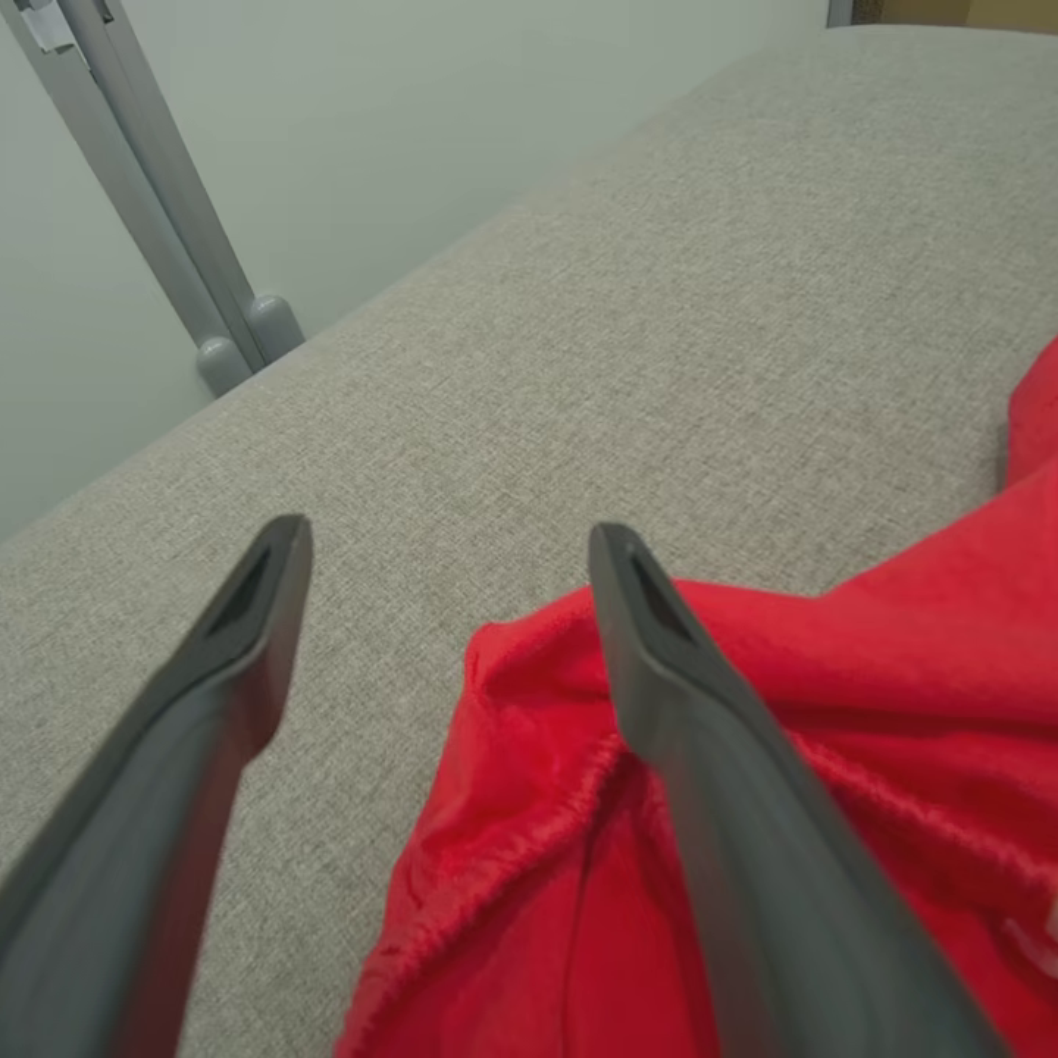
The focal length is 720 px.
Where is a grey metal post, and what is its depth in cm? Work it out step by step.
Position in the image: (156, 193)
Edge pixels: (108, 198), (188, 153)
Span in pixels = sqrt((188 - 108)^2 + (198 - 153)^2) = 92 px
Real span: about 6.7 cm
Depth = focal length * real span / span in pixels = 720 * 6.7 / 92 = 52.4 cm
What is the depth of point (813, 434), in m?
0.21
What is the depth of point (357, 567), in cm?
21.8
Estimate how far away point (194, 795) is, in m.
0.07
